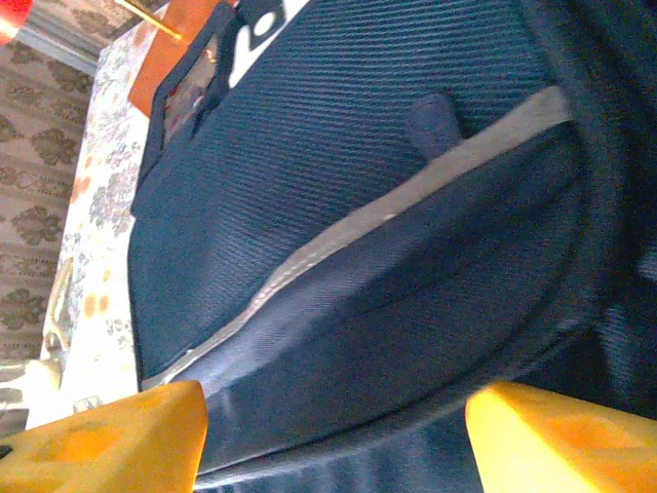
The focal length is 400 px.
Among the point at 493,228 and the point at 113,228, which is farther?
the point at 113,228

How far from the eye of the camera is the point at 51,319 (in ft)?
1.841

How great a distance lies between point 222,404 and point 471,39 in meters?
0.144

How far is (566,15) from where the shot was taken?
0.304ft

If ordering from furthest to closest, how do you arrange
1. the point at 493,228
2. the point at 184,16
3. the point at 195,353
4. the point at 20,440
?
the point at 184,16
the point at 195,353
the point at 493,228
the point at 20,440

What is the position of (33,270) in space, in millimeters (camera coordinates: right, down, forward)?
(-504, 41, 669)

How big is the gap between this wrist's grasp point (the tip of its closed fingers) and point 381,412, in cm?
1.7

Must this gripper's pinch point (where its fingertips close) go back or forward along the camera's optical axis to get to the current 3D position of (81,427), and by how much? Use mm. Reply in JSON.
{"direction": "back", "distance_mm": 23}

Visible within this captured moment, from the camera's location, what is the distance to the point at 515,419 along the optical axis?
0.232ft

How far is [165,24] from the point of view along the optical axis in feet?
1.556

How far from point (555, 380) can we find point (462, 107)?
72 mm

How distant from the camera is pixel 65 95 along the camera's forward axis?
71.1 centimetres

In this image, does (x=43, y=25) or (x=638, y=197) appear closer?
(x=638, y=197)

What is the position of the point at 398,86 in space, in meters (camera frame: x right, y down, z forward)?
(0.021, -0.049, 0.124)

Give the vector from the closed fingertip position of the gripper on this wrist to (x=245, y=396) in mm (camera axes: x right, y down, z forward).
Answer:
(-31, 16, 44)

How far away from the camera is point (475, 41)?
10.8cm

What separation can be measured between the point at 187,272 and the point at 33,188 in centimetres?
65.7

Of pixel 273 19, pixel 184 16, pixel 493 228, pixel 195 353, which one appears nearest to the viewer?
pixel 493 228

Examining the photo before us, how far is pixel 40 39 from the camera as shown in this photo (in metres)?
0.663

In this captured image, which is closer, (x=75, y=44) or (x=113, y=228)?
(x=113, y=228)

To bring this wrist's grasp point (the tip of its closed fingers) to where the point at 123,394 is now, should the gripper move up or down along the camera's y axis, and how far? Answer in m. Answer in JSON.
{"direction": "down", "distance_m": 0.133}

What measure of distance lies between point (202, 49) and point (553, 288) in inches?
12.94

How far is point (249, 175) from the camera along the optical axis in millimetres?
168

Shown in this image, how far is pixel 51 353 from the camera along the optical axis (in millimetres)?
585

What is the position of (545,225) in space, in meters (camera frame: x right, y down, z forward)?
(0.047, -0.005, 0.088)

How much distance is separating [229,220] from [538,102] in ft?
0.408

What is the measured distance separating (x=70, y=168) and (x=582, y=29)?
0.825m
